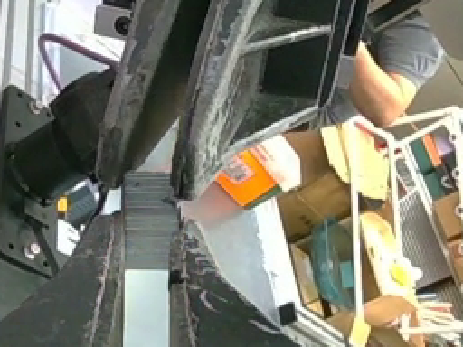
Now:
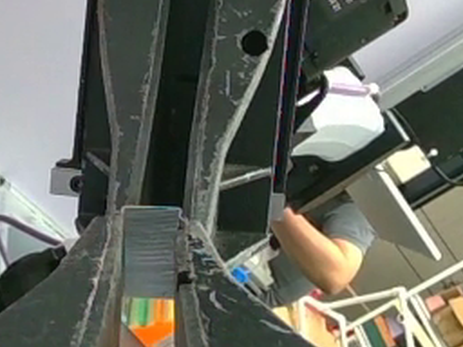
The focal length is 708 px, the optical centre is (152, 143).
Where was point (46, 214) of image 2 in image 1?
[97, 31]
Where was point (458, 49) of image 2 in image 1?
out of view
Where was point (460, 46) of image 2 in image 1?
out of view
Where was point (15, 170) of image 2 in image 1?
out of view
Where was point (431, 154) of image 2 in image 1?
out of view
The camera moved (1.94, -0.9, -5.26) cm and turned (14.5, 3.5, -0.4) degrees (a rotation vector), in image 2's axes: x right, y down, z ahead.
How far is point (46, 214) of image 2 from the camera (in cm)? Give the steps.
Same point in image 1: (97, 31)
Lens distortion: small
With the camera's turn undone = (97, 31) rotated by (-14.5, -3.5, 0.4) degrees = (54, 211)
Disparity in x = 54 - 46 = 8 px, too small to triangulate
Depth by eye ≈ 100.2 cm
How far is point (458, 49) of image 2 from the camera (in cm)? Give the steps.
Same point in image 1: out of view, so can't triangulate
Depth by eye ≈ 89.7 cm
